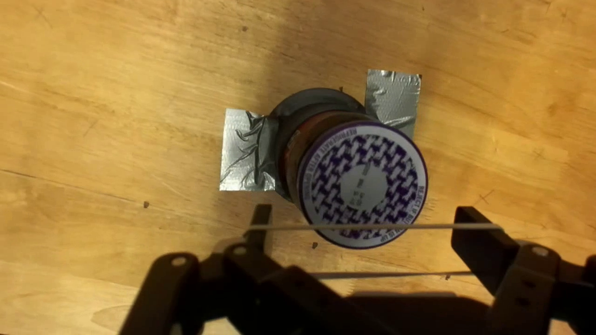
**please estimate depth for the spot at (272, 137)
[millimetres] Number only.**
288

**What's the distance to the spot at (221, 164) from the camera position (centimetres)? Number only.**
28.9

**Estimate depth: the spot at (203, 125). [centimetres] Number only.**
28.2

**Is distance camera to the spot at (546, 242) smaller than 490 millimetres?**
yes

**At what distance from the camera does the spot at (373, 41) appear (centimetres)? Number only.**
28.3

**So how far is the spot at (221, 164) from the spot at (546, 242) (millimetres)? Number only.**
320

